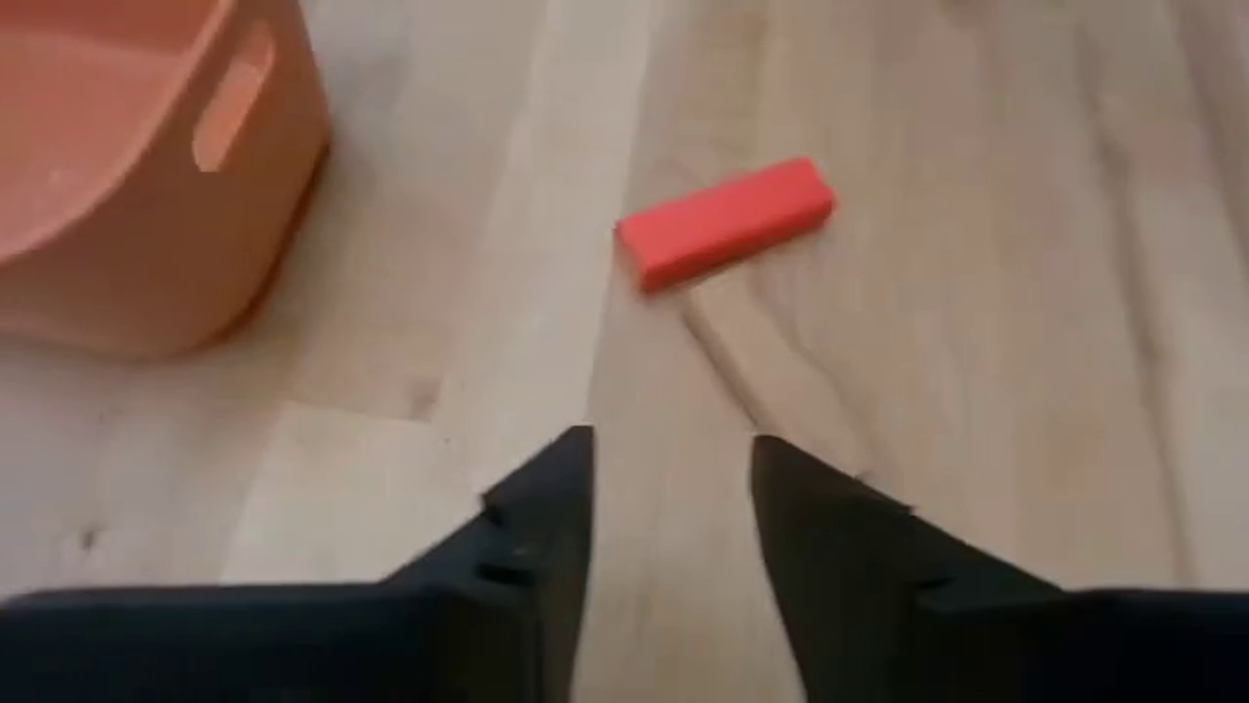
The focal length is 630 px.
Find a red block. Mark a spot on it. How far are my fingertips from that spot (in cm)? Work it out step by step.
Where the fingertips would meet: pixel (688, 468), depth ≈ 11.0 cm
Red block: pixel (744, 215), depth ≈ 22.4 cm
Forward = object depth - fingertip depth = 22.4 - 11.0 = 11.4 cm
Right of the fingertips ≈ 3.1 cm
Down from the fingertips ≈ -6.9 cm
Distance = √(forward² + right² + down²) = √(11.4² + 3.1² + (-6.9)²) = 13.7 cm
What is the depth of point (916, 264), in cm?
23.6
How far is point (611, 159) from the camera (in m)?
0.25
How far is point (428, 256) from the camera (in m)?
0.22
